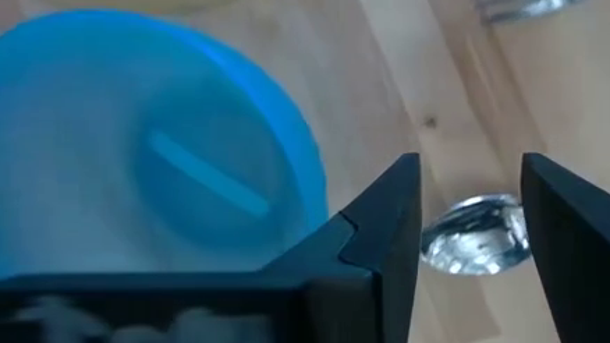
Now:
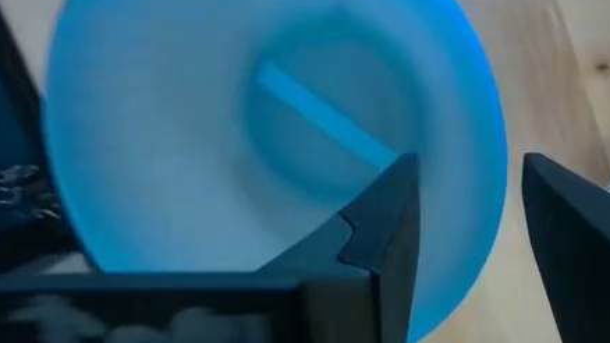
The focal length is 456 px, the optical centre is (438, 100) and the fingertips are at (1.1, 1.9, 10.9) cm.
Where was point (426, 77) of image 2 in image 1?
[285, 138]
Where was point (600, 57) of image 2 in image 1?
[428, 114]
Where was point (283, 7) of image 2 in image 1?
[156, 86]
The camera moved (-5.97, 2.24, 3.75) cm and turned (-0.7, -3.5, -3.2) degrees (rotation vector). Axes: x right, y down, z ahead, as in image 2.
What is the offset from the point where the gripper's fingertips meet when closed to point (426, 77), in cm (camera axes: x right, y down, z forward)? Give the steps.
In image 1: (285, 138)
Lens distortion: small
With the camera's turn undone = (285, 138) rotated by (0.7, 3.5, 3.2) degrees = (314, 124)
Disparity in x = 314 - 426 = -112 px
Pixels from centre = 314 - 438 = -124 px
Depth = (focal length * move right - pixels from centre * move ahead) / disparity = (456 * (-5.97) - (-124) * 3.75) / (-112) = (-2722.32 - (-465)) / (-112) = -2257.32 / (-112) = 20.2 cm
Right of the camera = (x - centre x) * depth / focal length = (426 - 438) * 20.2 / 456 = -0.5 cm
Down from the camera = (y - centre y) * depth / focal length = (77 - 100) * 20.2 / 456 = -1.0 cm
Offset = (right, down, depth) - fingertips = (-0.5, -1.0, 20.2) - (1.1, 1.9, 10.9) = (-1.6, -2.9, 9.3) cm
Would closing now pinch that exact spot? no
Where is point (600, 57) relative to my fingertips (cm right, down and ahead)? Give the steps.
In image 1: (428, 114)
Lens distortion: small
With the camera's turn undone = (428, 114) rotated by (0.7, 3.5, 3.2) degrees = (455, 109)
Disparity in x = 455 - 600 = -145 px
Pixels from centre = 455 - 438 = 17 px
Depth = (focal length * move right - pixels from centre * move ahead) / disparity = (456 * (-5.97) - 17 * 3.75) / (-145) = (-2722.32 - 63.75) / (-145) = -2786.07 / (-145) = 19.2 cm
Right of the camera = (x - centre x) * depth / focal length = (600 - 438) * 19.2 / 456 = 6.8 cm
Down from the camera = (y - centre y) * depth / focal length = (57 - 100) * 19.2 / 456 = -1.8 cm
Offset = (right, down, depth) - fingertips = (6.8, -1.8, 19.2) - (1.1, 1.9, 10.9) = (5.7, -3.7, 8.3) cm
Would closing now pinch that exact spot? no
